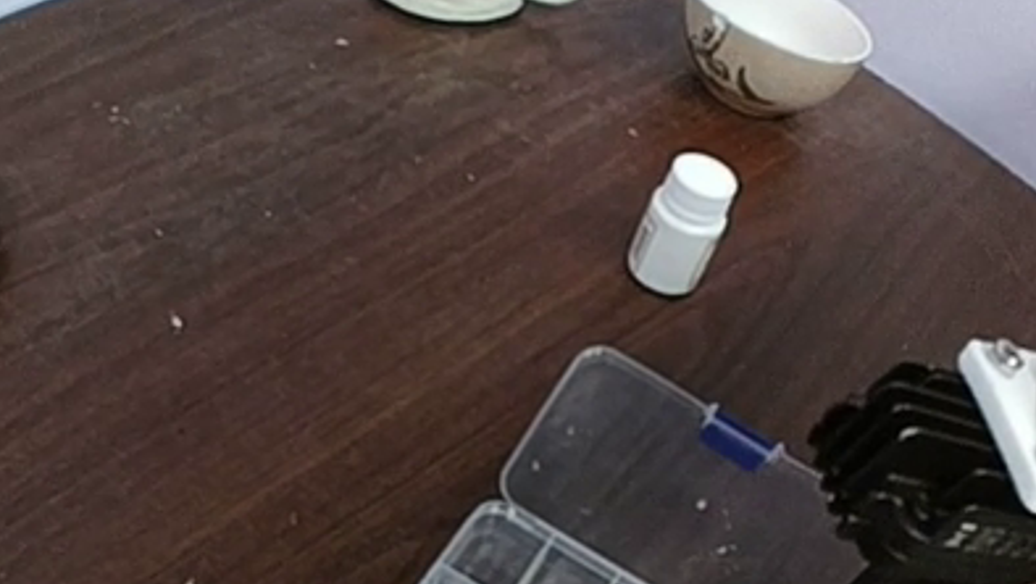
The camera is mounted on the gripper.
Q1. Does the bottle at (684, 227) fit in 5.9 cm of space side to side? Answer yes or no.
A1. Yes

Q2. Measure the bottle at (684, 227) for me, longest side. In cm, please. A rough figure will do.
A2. 6

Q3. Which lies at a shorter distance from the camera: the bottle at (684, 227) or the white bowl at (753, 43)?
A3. bottle

